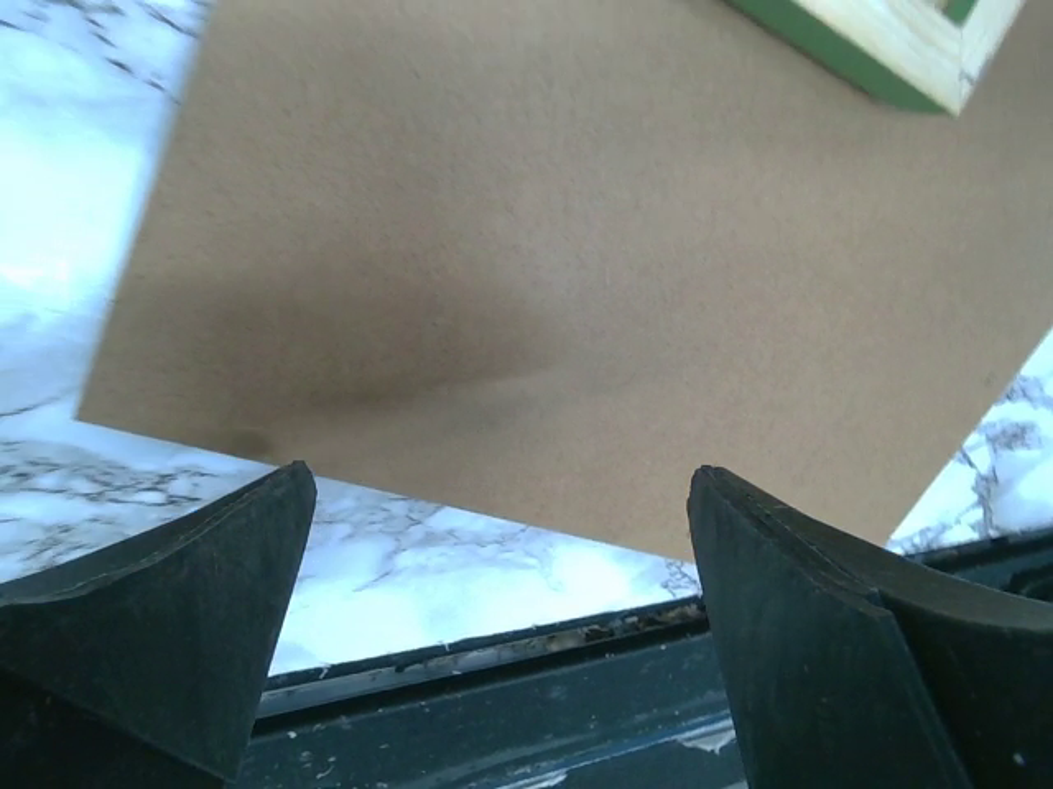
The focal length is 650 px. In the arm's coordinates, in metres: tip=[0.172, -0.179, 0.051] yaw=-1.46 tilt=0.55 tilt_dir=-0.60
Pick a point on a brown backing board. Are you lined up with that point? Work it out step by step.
Brown backing board: pixel (520, 258)
Going straight down, the gripper lands at: (458, 412)
Gap right in the image ≈ 0.019 m
Gap up in the image ≈ 0.041 m
Image right, in the arm's axes = (cos(yaw), sin(yaw)) = (cos(-1.46), sin(-1.46)) = (0.111, -0.994)
Image up, in the arm's axes = (-sin(yaw), cos(yaw)) = (0.994, 0.111)
Move = gap right · image right + gap up · image up = 0.019 · (0.111, -0.994) + 0.041 · (0.994, 0.111) = (0.043, -0.014) m
New position = tip + move = (0.172, -0.179) + (0.043, -0.014) = (0.215, -0.193) m
Distance to move = √(0.043² + (-0.014)²) = 0.045 m
Lined up (within 0.02 m)? 0.045 ≥ 0.02, so no
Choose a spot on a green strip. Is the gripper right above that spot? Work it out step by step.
Green strip: pixel (894, 89)
Going straight down, the gripper lands at: (458, 412)
Gap right in the image ≈ 0.117 m
Gap up in the image ≈ 0.082 m
Image right, in the arm's axes = (cos(yaw), sin(yaw)) = (cos(-1.46), sin(-1.46)) = (0.111, -0.994)
Image up, in the arm's axes = (-sin(yaw), cos(yaw)) = (0.994, 0.111)
Move = gap right · image right + gap up · image up = 0.117 · (0.111, -0.994) + 0.082 · (0.994, 0.111) = (0.094, -0.107) m
New position = tip + move = (0.172, -0.179) + (0.094, -0.107) = (0.266, -0.286) m
Distance to move = √(0.094² + (-0.107)²) = 0.142 m
Lined up (within 0.02 m)? 0.142 ≥ 0.02, so no
